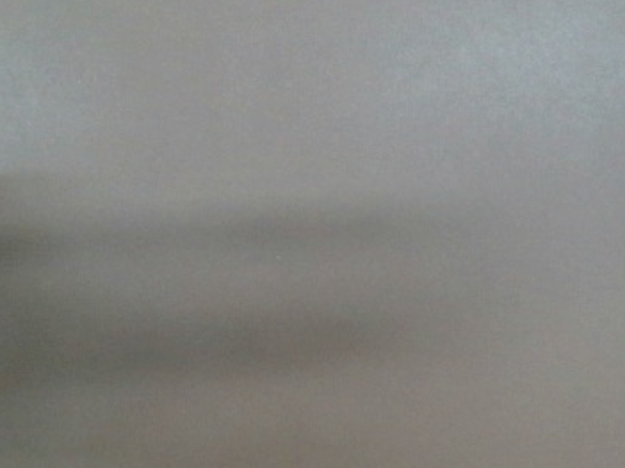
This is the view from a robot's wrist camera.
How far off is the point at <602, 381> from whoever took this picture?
57.2 centimeters or so.
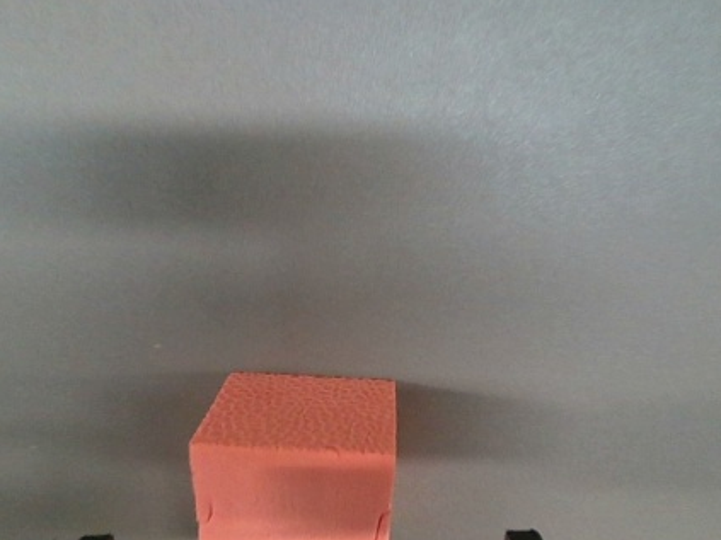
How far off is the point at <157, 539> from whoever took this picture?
25.9 centimeters or so.
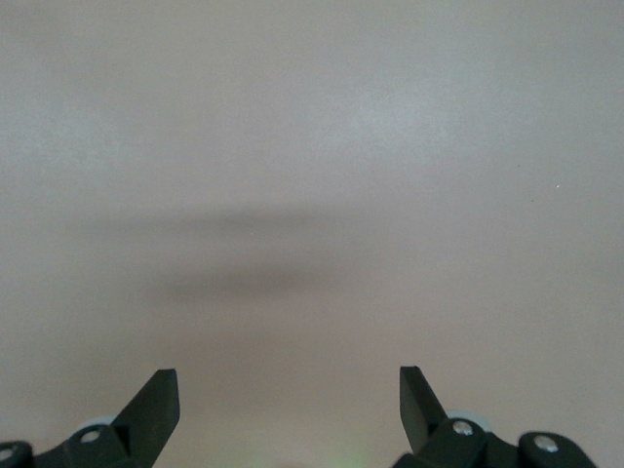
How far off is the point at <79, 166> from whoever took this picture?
58.7 centimeters or so.
